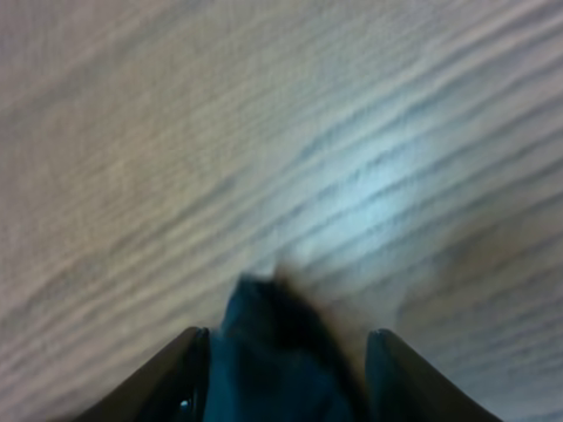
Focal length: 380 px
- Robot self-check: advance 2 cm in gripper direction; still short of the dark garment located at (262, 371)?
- yes
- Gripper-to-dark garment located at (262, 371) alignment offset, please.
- 0.9 cm to the left and 4.1 cm down should do it.
